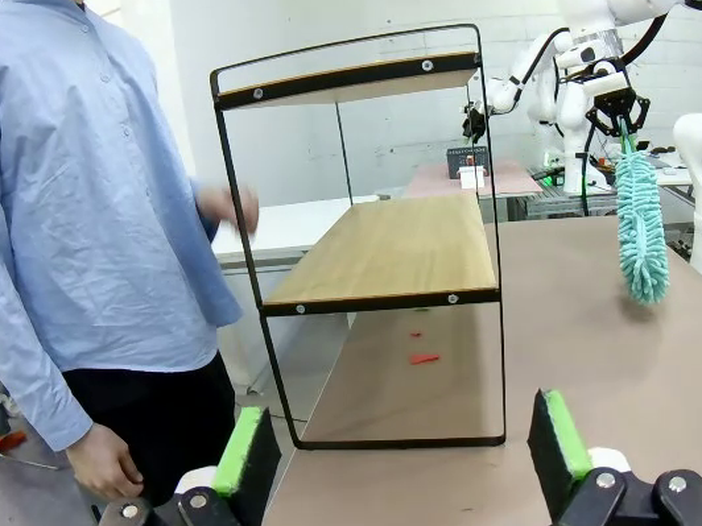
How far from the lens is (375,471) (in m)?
0.410

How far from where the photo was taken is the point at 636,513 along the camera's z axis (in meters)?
0.077

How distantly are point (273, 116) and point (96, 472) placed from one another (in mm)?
2663

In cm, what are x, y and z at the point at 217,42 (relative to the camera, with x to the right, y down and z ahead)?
(-68.4, -111.6, 219.0)

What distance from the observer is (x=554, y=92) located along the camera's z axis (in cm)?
252.3

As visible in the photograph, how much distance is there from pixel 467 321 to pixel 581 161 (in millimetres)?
1543

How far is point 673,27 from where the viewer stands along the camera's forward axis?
2.818m

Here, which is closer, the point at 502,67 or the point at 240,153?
the point at 240,153

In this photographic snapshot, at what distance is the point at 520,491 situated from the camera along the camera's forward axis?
0.352 meters

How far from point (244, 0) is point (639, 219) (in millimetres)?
2651

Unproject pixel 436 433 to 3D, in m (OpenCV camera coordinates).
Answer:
(0.084, 0.169, 0.449)

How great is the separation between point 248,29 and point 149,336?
8.084ft

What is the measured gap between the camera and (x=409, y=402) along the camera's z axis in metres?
0.506

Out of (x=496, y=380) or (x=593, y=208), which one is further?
(x=593, y=208)

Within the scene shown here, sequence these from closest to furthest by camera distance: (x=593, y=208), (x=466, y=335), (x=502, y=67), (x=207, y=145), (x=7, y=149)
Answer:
(x=7, y=149), (x=466, y=335), (x=593, y=208), (x=207, y=145), (x=502, y=67)

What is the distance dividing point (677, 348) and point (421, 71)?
0.463 meters

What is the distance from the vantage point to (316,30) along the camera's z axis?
338.5cm

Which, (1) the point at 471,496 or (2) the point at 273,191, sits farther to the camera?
(2) the point at 273,191

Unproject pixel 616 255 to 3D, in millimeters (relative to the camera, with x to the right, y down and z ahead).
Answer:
(501, -16, 808)

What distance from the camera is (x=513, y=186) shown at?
6.393 ft

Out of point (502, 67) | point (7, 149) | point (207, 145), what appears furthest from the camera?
point (502, 67)

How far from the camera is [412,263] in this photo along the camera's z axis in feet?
1.478

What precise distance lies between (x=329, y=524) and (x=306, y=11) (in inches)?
145.64
